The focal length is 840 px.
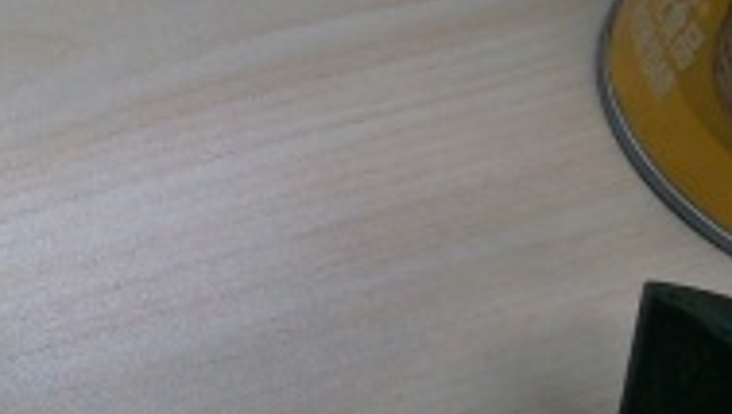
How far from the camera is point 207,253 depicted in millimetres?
113

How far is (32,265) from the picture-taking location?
0.107m

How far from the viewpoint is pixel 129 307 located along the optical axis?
0.106 m

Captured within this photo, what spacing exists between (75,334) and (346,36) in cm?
6.6

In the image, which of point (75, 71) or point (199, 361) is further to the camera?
point (75, 71)

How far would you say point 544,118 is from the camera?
0.136m

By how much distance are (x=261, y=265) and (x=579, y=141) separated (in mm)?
53

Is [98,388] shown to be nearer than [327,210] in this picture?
Yes

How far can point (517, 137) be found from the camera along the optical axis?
134 mm

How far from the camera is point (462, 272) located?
4.66 inches

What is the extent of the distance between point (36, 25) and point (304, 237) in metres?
0.057

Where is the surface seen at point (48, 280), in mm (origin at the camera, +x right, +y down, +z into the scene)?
(-42, 10, 106)

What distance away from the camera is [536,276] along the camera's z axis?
0.394ft

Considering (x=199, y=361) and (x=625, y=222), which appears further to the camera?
(x=625, y=222)

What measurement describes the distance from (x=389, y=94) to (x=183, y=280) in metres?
0.045

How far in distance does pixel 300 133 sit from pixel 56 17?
4.5 cm

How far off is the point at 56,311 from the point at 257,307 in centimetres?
2.7

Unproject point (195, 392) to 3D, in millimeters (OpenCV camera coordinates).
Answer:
(-21, 23, 102)

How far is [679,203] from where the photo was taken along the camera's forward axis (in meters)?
0.129

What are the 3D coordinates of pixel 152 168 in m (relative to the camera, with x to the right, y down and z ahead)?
(-0.031, -0.006, 0.119)

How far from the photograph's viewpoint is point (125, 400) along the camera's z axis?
99 millimetres
